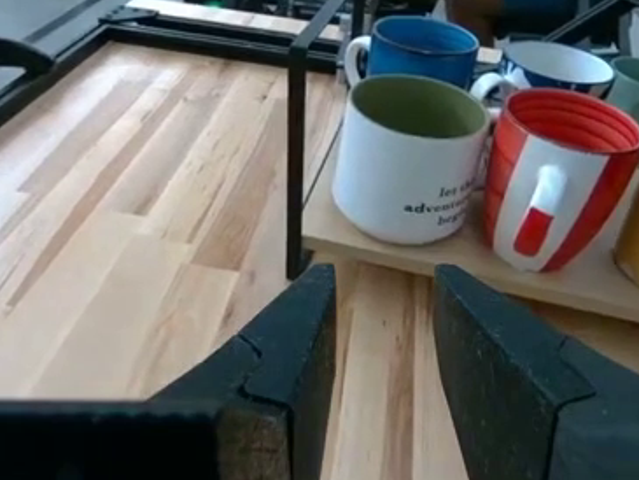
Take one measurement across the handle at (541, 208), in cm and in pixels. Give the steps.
True size ≈ 5.8 cm
Edge pixels: (526, 254), (556, 166)
Apparent size = √((556 − 526)² + (254 − 166)²) = 93 px
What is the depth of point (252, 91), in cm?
67.0
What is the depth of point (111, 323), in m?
0.373
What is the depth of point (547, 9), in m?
2.053
